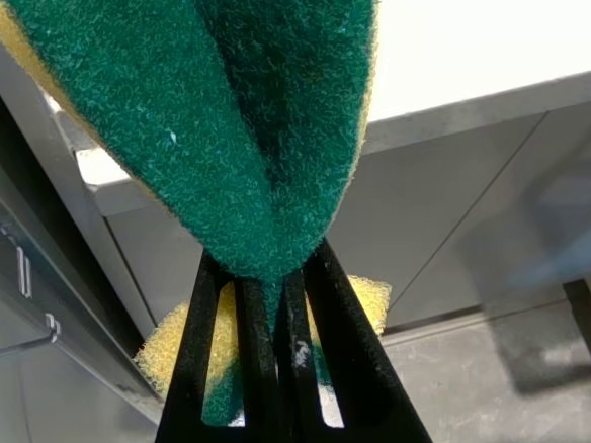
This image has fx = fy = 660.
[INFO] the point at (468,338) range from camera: 112.0 cm
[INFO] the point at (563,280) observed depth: 106.3 cm
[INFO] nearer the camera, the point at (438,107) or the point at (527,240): the point at (438,107)
